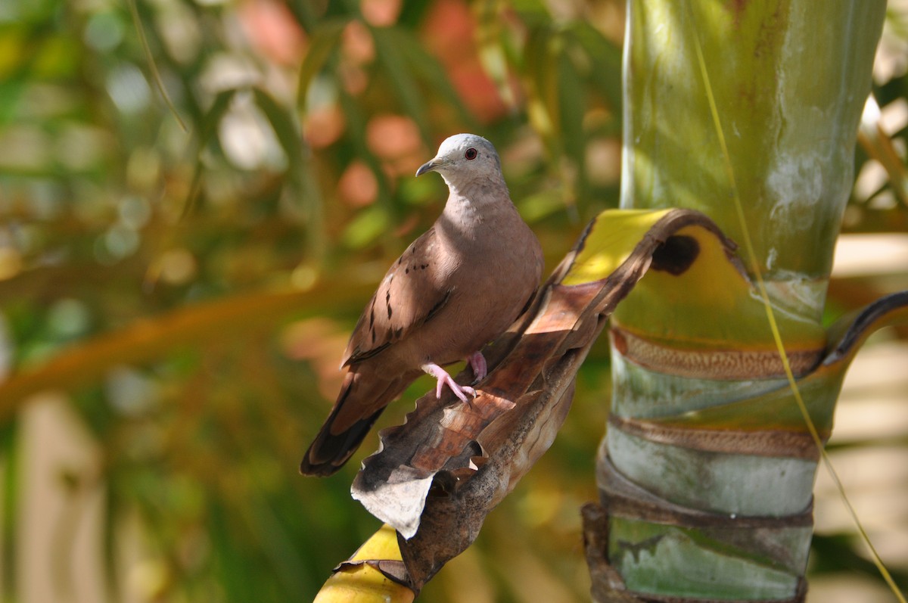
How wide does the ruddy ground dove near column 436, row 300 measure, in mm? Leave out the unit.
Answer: 59
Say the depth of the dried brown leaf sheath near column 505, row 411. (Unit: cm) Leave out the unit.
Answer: 53.4
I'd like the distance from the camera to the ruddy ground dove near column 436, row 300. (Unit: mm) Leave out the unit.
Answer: 670
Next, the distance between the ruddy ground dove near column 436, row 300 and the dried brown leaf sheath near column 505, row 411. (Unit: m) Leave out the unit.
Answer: 0.145
